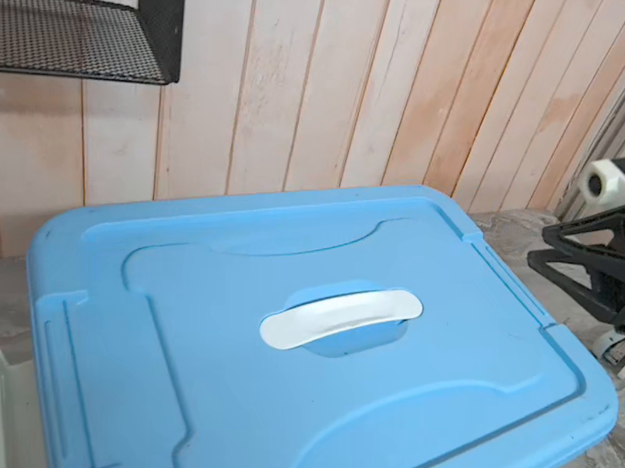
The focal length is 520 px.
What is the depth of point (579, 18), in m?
0.689
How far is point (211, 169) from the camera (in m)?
0.559
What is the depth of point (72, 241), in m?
0.307
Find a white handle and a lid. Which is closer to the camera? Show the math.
White handle: at (356, 310), depth ≈ 33.4 cm
Lid: at (309, 382), depth ≈ 28.5 cm
Compare the depths: 28.5 < 33.4
Closer: lid
